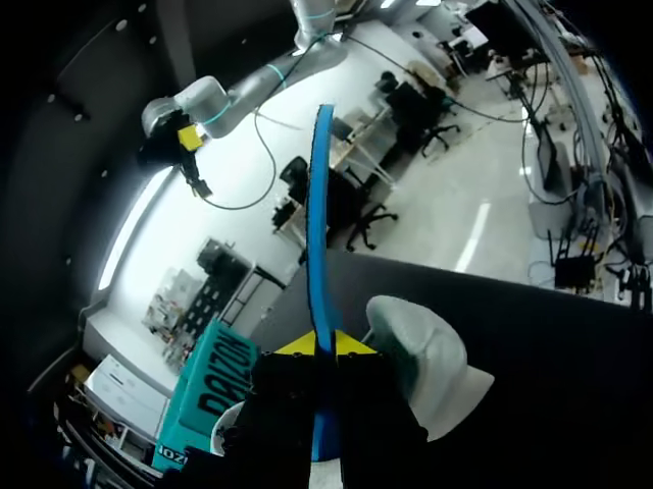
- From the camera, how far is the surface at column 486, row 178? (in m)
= 1.27
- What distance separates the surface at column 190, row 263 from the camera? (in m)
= 2.56
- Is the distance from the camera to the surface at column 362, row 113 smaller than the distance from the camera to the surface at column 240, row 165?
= no
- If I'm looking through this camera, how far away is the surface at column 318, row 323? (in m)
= 0.10
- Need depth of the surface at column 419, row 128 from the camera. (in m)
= 2.38
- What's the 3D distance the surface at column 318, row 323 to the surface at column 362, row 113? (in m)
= 3.91
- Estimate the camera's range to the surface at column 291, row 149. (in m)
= 2.86
